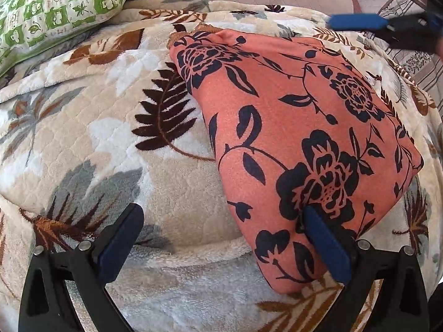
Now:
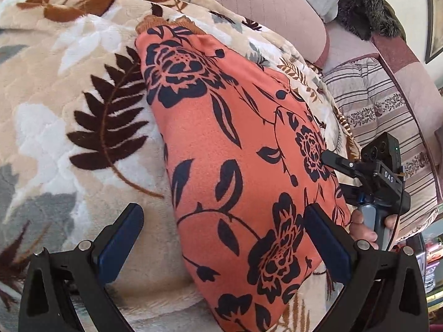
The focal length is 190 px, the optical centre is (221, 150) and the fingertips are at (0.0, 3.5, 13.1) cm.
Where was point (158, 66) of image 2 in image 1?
[187, 64]
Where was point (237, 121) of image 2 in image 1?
[253, 79]
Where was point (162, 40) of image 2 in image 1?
[186, 46]
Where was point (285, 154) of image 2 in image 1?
[317, 98]
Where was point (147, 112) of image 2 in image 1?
[193, 101]
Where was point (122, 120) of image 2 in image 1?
[174, 112]
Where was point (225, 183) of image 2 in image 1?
[244, 123]
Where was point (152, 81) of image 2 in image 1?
[186, 76]
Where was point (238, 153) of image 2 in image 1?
[255, 100]
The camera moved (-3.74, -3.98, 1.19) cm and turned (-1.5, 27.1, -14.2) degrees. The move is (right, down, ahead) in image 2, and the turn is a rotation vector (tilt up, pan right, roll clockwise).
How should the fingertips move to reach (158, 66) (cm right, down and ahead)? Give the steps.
Match in image 1: (187, 64)
Lens distortion: too large to triangulate
Estimated depth ≈ 12.5 cm
Right of the camera ≈ -4.7 cm
Down from the camera ≈ -6.2 cm
Offset = (right, down, depth) − fingertips = (-4.7, -6.2, 12.5) − (0.0, 3.5, 13.1) = (-4.7, -9.7, -0.6) cm
Would closing now pinch that exact spot? no
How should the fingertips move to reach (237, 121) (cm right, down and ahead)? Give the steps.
Match in image 1: (253, 79)
Lens distortion: small
Without the rotation = (253, 79) rotated by (1.5, -27.1, 14.2) degrees = (180, 71)
Shift in x = 180 − 237 = -57 px
Pixels from centre = 180 − 221 = -41 px
Depth = (focal length × move right − pixels from centre × move ahead) / shift = (190 × (-3.74) − (-41) × 1.19) / (-57) = (-710.6 − (-48.79)) / (-57) = -661.81 / (-57) = 11.6 cm
Right of the camera = (x − centre x) × depth / focal length = (237 − 221) × 11.6 / 190 = 1.0 cm
Down from the camera = (y − centre y) × depth / focal length = (121 − 150) × 11.6 / 190 = -1.8 cm
Offset = (right, down, depth) − fingertips = (1.0, -1.8, 11.6) − (0.0, 3.5, 13.1) = (1.0, -5.3, -1.5) cm
Would closing now pinch that exact spot? no
